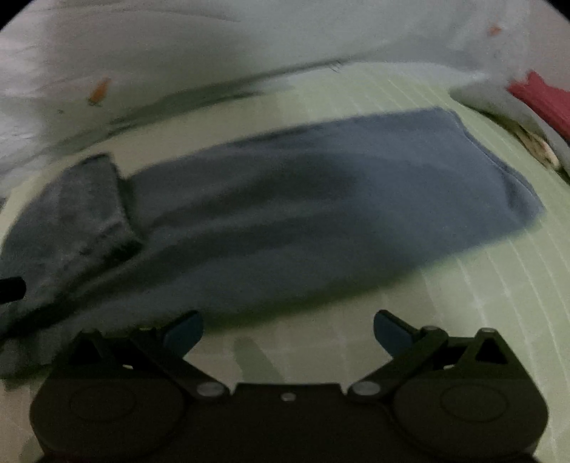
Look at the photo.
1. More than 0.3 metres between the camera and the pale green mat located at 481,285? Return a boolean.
false
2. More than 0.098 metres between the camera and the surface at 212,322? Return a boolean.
true
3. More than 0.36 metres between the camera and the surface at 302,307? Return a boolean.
false
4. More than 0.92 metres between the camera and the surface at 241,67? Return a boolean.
false
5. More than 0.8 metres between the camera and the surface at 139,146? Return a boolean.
false
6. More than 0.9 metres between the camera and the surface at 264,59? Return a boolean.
false
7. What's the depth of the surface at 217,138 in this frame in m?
0.349
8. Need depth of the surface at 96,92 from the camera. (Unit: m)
0.341
